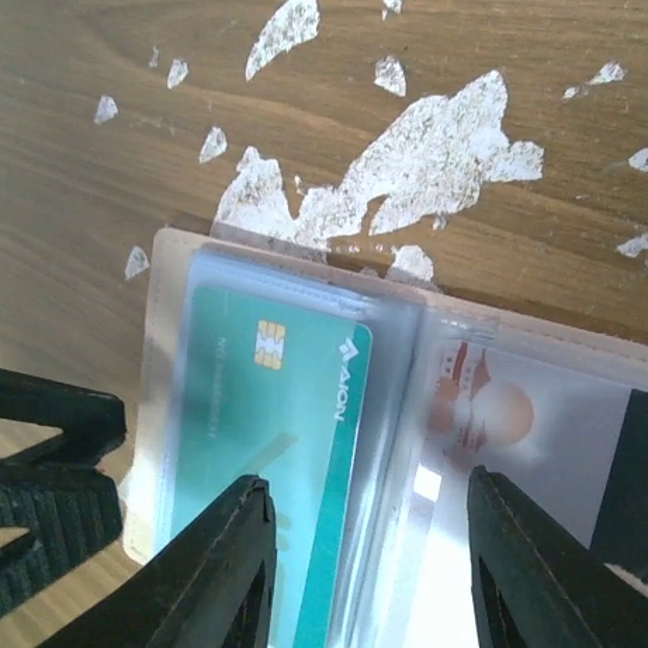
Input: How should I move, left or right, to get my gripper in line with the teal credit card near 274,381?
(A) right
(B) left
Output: B
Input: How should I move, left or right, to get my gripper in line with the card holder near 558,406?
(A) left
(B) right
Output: B
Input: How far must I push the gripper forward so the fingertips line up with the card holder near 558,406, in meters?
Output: 0.016m
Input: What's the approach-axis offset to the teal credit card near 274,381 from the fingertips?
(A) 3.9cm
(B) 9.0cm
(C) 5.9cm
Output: A
